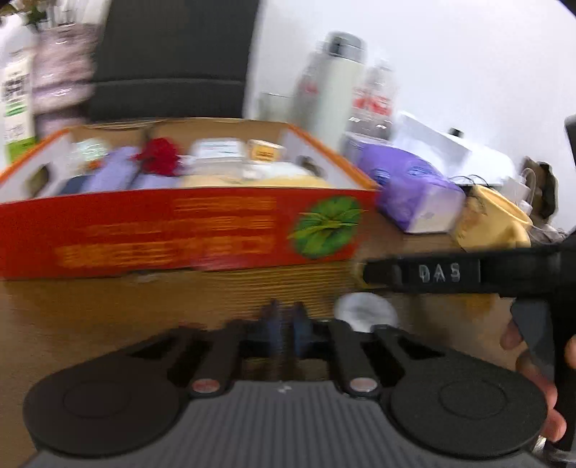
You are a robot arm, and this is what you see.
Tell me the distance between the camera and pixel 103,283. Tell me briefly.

Estimated at 6.4 inches.

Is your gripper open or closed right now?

It looks open

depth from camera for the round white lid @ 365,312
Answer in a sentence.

It's 6.9 inches away.

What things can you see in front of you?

Table, filled red box, purple package, white bottle, small round white object, hand holding a black device

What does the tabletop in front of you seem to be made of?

It seems to be made of brown wood or a wood-look material.

